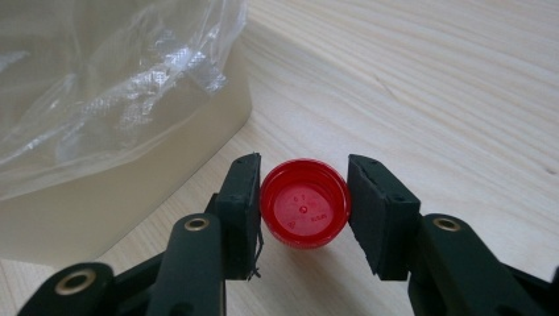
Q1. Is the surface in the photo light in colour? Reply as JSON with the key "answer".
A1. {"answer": "yes"}

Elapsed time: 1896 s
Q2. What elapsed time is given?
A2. The elapsed time given is 1896 s.

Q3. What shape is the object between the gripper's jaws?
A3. It is round.

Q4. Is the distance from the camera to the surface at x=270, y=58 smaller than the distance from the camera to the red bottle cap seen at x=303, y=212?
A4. nope

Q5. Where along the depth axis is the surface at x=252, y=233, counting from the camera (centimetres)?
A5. 7.9

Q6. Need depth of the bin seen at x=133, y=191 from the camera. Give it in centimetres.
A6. 12.8

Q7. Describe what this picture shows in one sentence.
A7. A dark gripper is holding a small red cap above a pale wooden surface, beside a cream container lined with clear plastic.

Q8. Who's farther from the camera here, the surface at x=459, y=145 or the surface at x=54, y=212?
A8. surface at x=459, y=145

